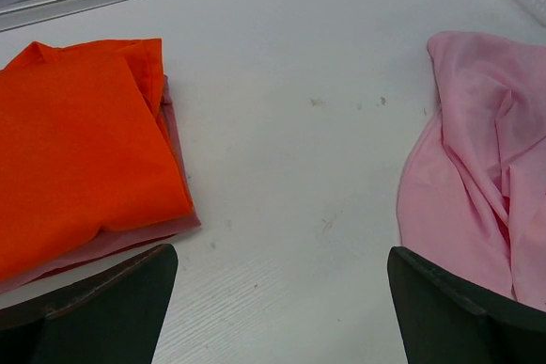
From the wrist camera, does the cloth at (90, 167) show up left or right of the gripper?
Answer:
left
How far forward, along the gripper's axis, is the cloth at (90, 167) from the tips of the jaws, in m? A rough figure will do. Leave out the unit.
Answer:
0.14
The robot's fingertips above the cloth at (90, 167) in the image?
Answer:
no
